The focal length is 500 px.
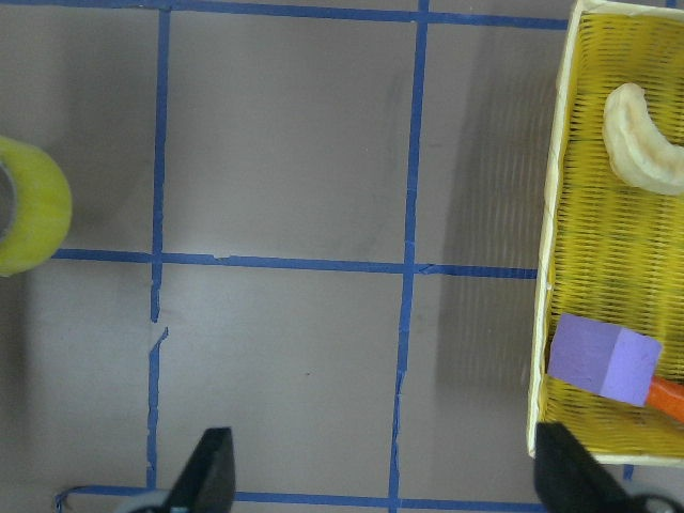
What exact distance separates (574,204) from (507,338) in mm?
143

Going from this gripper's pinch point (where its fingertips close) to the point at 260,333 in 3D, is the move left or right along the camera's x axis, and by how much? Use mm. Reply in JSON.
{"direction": "left", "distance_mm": 94}

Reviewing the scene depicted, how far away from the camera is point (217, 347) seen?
0.487m

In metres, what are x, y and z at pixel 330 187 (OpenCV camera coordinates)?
(-0.012, -0.068, 0.475)

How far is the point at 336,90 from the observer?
468 mm

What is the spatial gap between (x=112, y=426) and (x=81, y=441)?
0.035m

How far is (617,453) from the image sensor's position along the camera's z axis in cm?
42.3

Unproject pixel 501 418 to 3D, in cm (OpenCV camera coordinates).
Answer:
(15.8, 16.0, 49.5)

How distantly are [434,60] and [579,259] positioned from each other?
9.23 inches

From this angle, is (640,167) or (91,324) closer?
(640,167)

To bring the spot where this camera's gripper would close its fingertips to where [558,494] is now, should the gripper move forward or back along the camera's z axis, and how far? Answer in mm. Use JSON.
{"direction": "back", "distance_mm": 30}

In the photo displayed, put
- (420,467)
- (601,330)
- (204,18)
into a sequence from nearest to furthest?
(601,330), (204,18), (420,467)

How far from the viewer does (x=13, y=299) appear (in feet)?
1.581

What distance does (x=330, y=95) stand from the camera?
1.537ft

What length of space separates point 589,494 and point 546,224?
32.5 cm

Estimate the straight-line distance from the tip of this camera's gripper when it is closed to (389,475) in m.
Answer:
0.375

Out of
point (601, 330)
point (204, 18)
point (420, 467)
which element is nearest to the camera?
point (601, 330)

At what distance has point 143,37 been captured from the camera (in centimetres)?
46.3

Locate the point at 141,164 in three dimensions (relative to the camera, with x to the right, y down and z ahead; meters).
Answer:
(-0.192, -0.090, 0.472)

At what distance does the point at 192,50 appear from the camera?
46.5cm

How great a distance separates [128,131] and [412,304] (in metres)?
0.317

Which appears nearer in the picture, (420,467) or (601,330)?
(601,330)

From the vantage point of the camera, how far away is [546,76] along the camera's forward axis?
0.468 m

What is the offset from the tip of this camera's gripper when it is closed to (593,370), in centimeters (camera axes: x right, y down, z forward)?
(19.5, 3.5, 25.0)

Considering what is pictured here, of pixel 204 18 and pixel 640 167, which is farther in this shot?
pixel 204 18

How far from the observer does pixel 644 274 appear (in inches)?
18.85

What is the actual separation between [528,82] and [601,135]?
0.276ft
